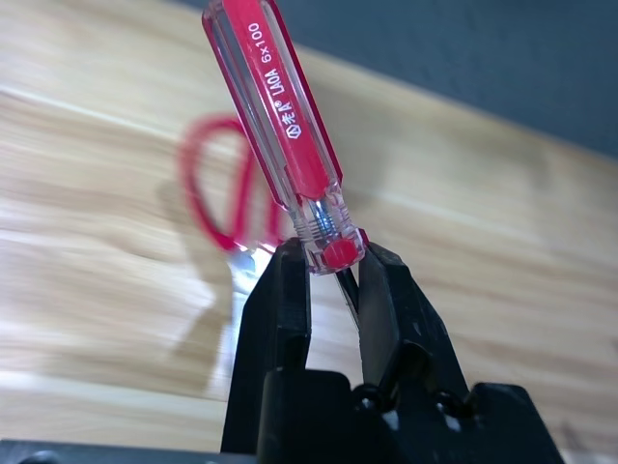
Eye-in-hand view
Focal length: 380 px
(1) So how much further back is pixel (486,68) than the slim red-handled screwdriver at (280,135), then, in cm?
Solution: 15.5 cm.
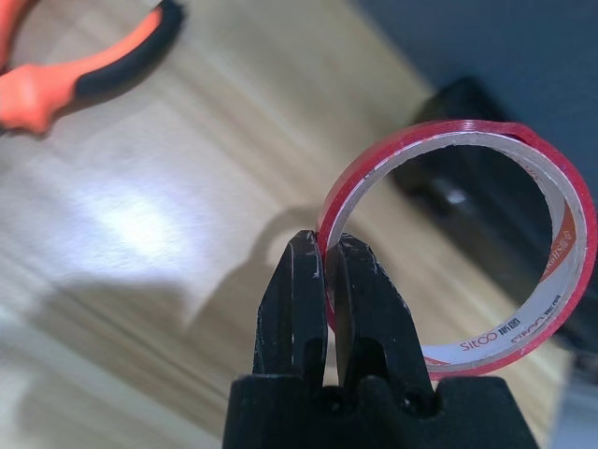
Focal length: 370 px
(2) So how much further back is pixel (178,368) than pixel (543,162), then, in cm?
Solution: 4.0 cm.
